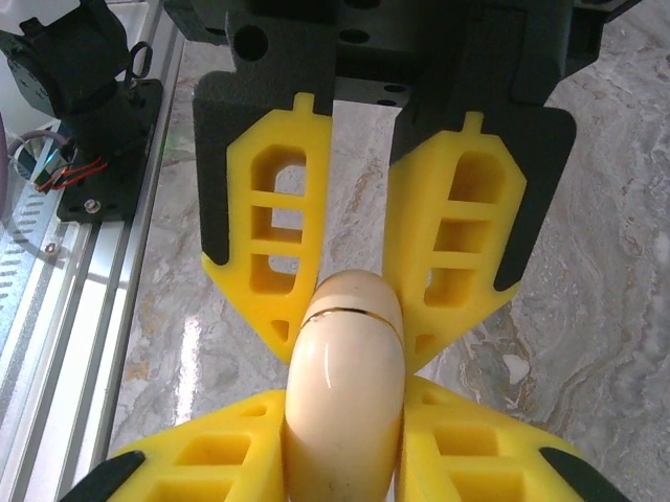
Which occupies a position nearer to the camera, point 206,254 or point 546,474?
point 546,474

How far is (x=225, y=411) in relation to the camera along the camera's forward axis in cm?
7.8

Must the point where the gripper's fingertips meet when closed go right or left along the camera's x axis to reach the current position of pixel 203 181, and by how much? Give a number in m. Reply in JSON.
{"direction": "left", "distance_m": 0.027}

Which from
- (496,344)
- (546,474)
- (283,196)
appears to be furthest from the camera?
(496,344)

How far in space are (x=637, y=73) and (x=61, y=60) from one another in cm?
58.5

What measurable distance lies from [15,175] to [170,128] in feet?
0.530

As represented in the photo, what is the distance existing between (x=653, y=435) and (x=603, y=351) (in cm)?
5.9

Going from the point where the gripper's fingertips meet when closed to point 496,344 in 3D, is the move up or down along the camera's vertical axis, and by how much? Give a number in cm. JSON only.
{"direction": "down", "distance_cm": 3.5}

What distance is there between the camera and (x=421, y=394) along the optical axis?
0.274ft

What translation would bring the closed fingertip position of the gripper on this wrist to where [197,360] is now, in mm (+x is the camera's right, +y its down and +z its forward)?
(-106, 47, 215)

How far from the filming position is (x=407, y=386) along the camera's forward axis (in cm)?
8.7

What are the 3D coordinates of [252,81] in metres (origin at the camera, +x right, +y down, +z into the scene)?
(-0.015, -0.031, 0.074)

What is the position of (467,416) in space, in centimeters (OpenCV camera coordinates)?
(2.4, 3.0, 7.3)

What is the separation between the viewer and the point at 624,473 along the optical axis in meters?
0.261

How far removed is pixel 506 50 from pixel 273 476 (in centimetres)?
8.2

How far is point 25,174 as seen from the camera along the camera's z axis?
1.370 ft

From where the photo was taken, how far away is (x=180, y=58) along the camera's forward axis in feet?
1.689

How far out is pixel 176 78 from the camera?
49.4 cm

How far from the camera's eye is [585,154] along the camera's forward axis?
16.03 inches

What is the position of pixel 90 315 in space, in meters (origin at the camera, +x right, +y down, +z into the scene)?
(-0.201, 0.052, 0.331)

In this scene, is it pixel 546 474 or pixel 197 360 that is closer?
pixel 546 474

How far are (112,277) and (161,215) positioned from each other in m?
0.071

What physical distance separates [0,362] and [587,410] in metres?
0.435

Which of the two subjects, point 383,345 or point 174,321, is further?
point 174,321

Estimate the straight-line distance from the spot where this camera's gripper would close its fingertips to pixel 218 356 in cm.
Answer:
23.9

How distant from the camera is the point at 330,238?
0.363m

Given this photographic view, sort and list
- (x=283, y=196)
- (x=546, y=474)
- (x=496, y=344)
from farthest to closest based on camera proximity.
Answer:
(x=496, y=344), (x=283, y=196), (x=546, y=474)
